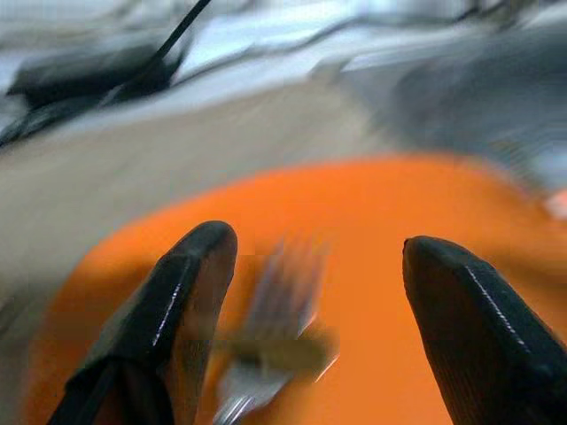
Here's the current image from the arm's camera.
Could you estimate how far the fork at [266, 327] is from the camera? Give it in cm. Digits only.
14.9
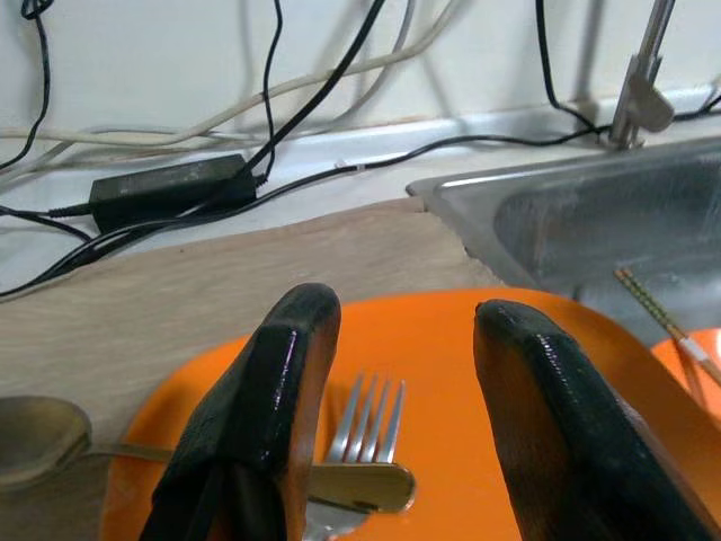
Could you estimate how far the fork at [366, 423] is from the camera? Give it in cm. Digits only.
20.1
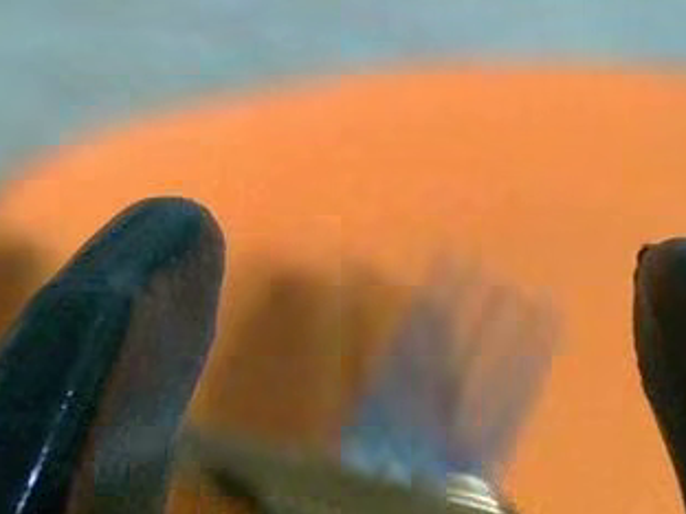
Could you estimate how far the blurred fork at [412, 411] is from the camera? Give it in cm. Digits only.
15.6
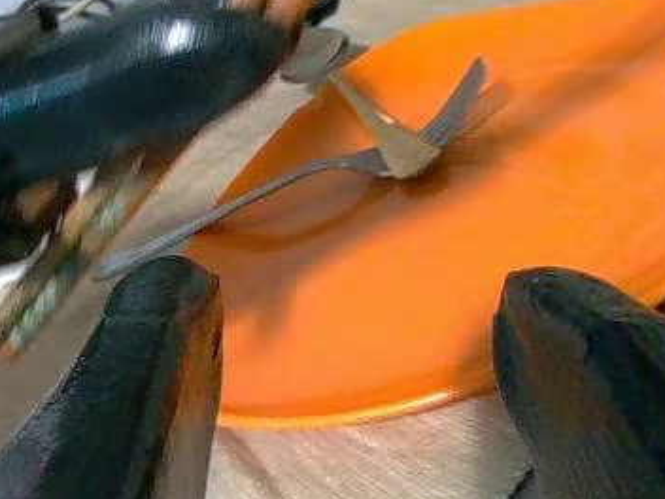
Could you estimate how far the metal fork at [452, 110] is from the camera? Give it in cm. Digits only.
28.2
